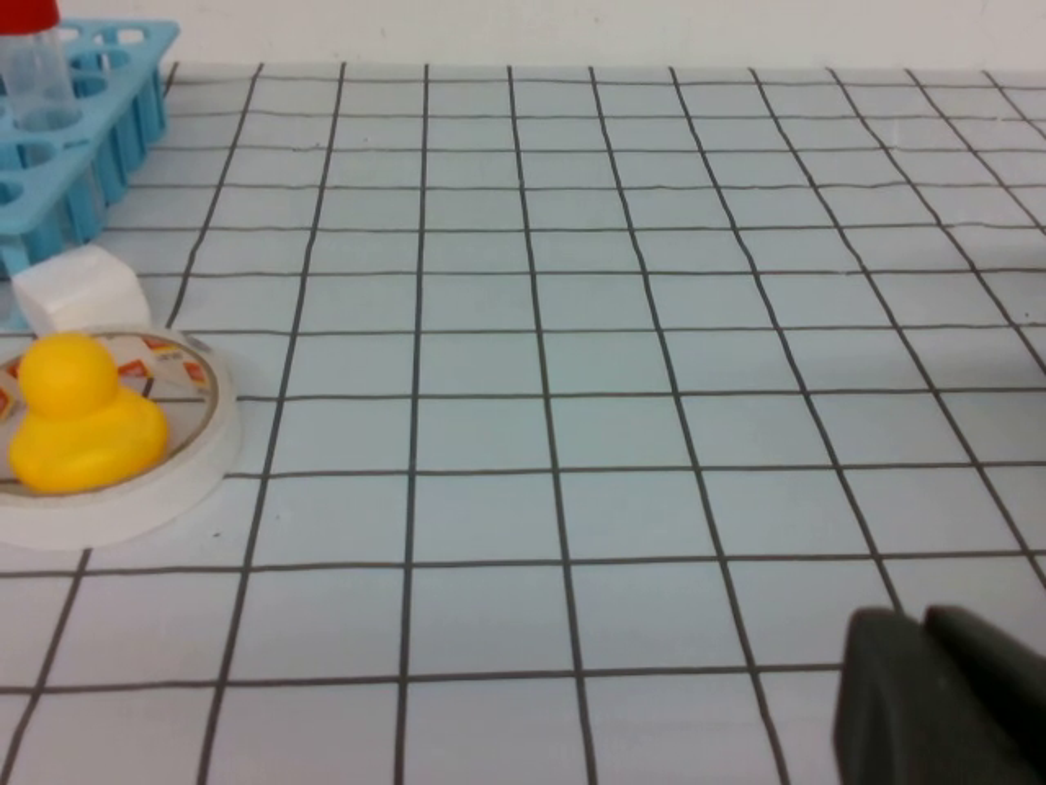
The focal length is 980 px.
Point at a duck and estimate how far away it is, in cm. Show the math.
Location: (74, 417)
Edge pixels: (89, 337), (89, 489)
Size in the image = 489 - 337 = 152 px
True size ≈ 4.5 cm
Distance from the camera = focal length · true size / size in the image = 980 · 4.5 / 152 = 29.0 cm
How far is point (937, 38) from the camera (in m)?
0.57
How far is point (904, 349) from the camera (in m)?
0.38
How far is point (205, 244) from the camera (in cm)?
40.3
